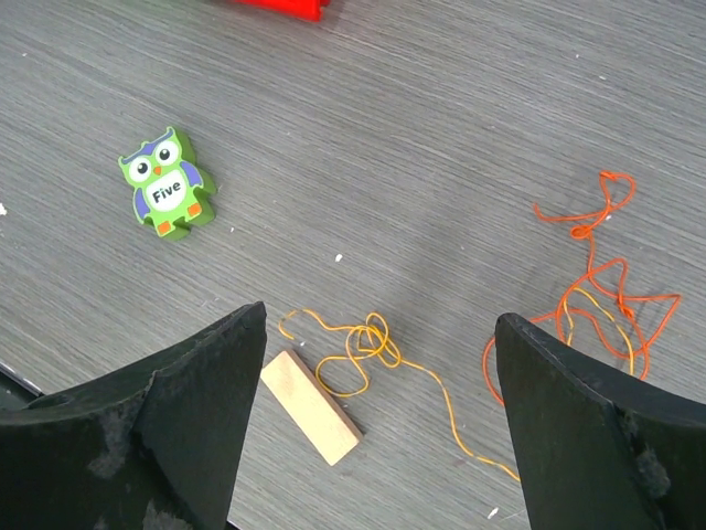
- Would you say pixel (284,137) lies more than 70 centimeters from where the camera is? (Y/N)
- N
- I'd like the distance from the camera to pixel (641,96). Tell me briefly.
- Estimated at 28.6 centimeters.
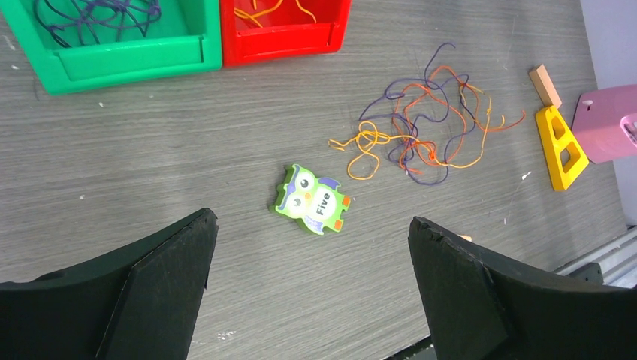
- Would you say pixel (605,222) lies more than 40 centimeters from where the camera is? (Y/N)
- Y
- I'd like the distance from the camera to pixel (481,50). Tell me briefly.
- Estimated at 46.9 centimeters.
